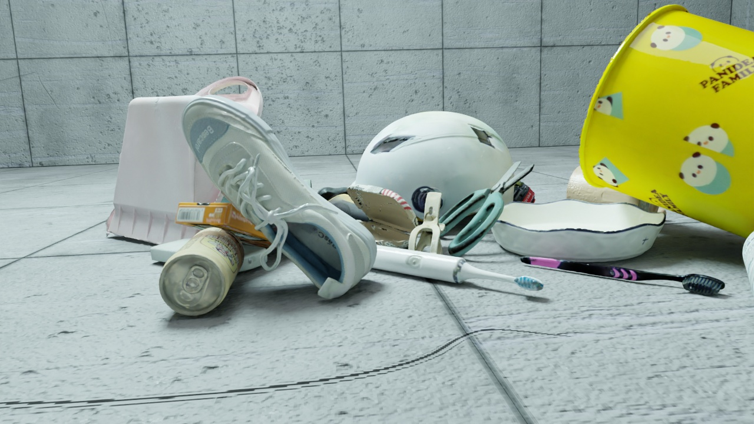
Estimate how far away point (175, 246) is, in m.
0.627
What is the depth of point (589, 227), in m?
0.645
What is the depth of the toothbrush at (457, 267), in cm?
54.6
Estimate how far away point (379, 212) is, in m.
0.673
